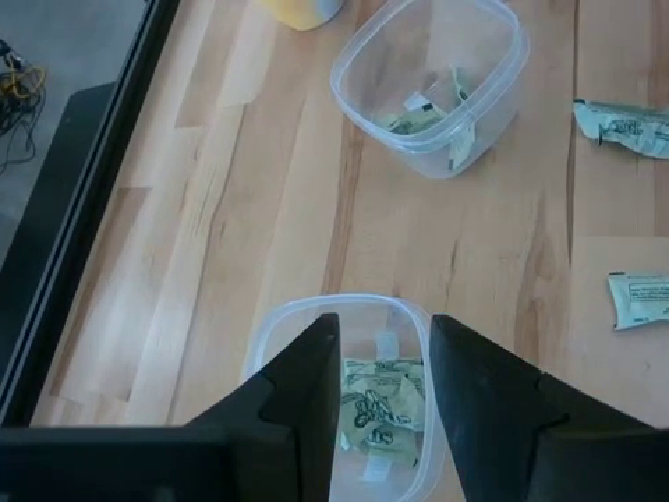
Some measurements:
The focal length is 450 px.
1. distance gripper fingertips→the cup at (381, 398)?
1. 6.8 cm
2. 10.9 cm
2. 10.9 cm
